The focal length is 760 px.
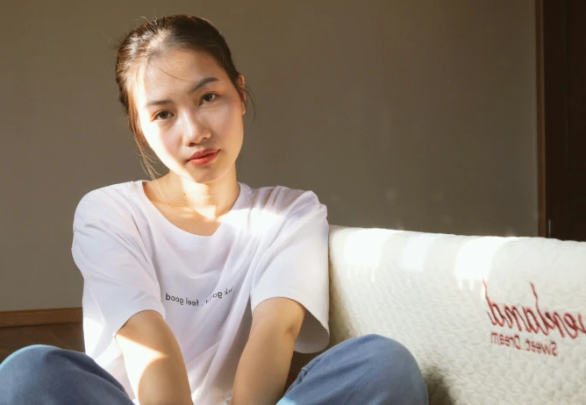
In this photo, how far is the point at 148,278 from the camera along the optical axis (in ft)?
3.70

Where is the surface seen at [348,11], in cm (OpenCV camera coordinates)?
(27, -94, 372)

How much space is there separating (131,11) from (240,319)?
247 cm

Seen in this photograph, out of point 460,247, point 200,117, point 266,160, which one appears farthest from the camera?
point 266,160

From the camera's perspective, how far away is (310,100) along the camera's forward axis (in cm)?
363

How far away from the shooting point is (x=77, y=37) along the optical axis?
3246 millimetres

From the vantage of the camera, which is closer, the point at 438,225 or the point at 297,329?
the point at 297,329

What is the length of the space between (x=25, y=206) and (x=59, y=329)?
543 millimetres

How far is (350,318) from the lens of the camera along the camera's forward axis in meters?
1.19

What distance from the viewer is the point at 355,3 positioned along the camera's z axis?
12.2ft

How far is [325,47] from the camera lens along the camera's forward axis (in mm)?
3663

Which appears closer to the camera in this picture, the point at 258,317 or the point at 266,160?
the point at 258,317

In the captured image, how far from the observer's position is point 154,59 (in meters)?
1.19

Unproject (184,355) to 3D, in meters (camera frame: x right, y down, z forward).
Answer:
(-0.17, 0.24, 1.19)

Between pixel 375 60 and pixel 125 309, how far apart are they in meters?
2.92

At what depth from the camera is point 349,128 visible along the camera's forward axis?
371 cm

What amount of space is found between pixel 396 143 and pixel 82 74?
1.56 metres

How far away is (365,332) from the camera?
1156mm

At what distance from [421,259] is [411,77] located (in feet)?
9.62

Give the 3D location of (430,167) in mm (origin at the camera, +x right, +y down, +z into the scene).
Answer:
(708, -179, 3910)

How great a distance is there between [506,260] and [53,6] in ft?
9.15

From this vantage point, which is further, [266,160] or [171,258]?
[266,160]

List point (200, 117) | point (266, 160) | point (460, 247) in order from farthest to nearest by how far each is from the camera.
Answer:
point (266, 160) → point (200, 117) → point (460, 247)
